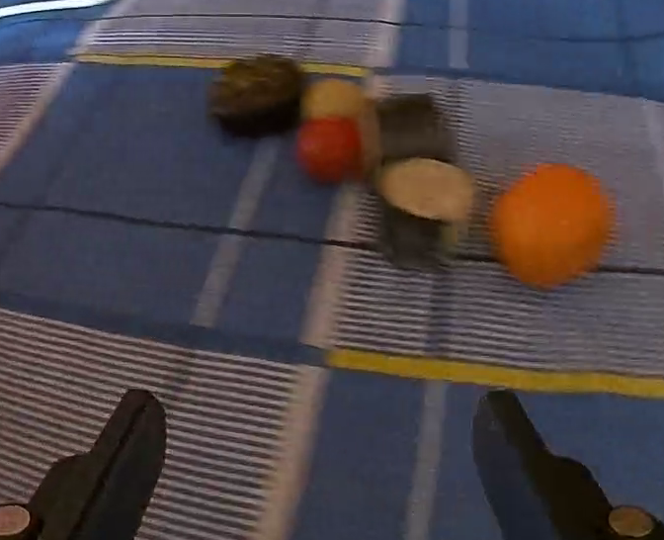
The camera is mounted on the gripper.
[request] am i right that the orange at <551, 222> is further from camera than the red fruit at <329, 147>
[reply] Nope
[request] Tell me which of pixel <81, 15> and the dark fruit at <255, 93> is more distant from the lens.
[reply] Pixel <81, 15> lies farther out.
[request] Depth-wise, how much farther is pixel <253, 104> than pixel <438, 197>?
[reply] 0.046 metres farther.
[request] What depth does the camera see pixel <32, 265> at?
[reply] It's 0.214 metres away.
